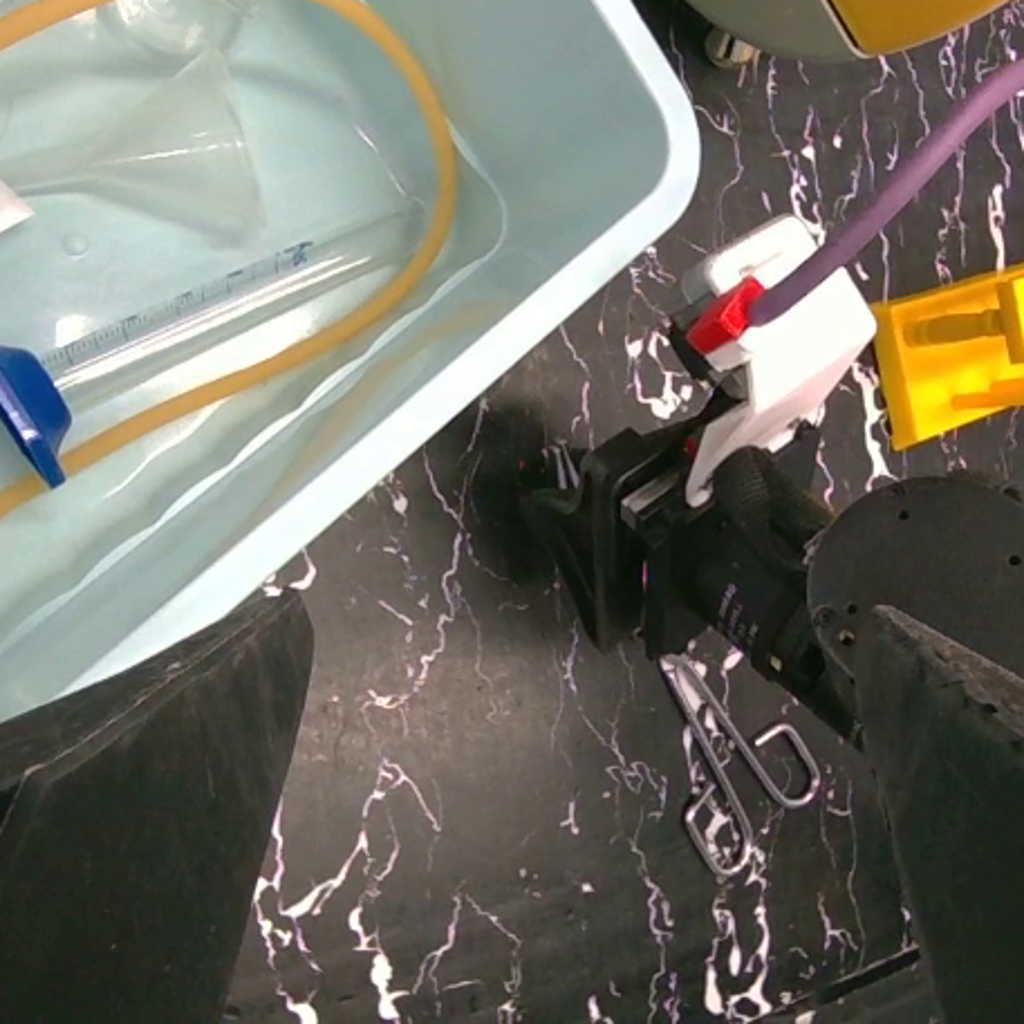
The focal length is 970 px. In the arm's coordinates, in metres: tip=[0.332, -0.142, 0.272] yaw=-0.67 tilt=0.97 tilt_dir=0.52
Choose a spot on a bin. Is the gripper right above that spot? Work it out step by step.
Bin: at (608, 84)
Where the gripper would land: (262, 537)
Gap right in the image ~ 0.075 m
Gap up in the image ~ 0.141 m
Image right, in the arm's axes = (cos(yaw), sin(yaw)) = (cos(-0.67), sin(-0.67)) = (0.784, -0.621)
Image up, in the arm's axes = (-sin(yaw), cos(yaw)) = (0.621, 0.784)
Move = gap right * image right + gap up * image up = 0.075 * (0.784, -0.621) + 0.141 * (0.621, 0.784) = (0.146, 0.064) m
Target = tip + move = (0.332, -0.142) + (0.146, 0.064) = (0.478, -0.078) m
Length of the move = sqrt(0.146**2 + 0.064**2) = 0.159 m
Lined up (within 0.02 m)? 0.159 >= 0.02, so no
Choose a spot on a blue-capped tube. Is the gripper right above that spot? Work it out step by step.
Blue-capped tube: at (28, 393)
Where the gripper would land: (262, 537)
Gap right in the image ~ -0.078 m
Gap up in the image ~ 0.048 m
Image right, in the arm's axes = (cos(yaw), sin(yaw)) = (cos(-0.67), sin(-0.67)) = (0.784, -0.621)
Image up, in the arm's axes = (-sin(yaw), cos(yaw)) = (0.621, 0.784)
Move = gap right * image right + gap up * image up = -0.078 * (0.784, -0.621) + 0.048 * (0.621, 0.784) = (-0.031, 0.086) m
Target = tip + move = (0.332, -0.142) + (-0.031, 0.086) = (0.301, -0.056) m
Length of the move = sqrt((-0.031)**2 + 0.086**2) = 0.091 m
Lined up (within 0.02 m)? 0.091 >= 0.02, so no
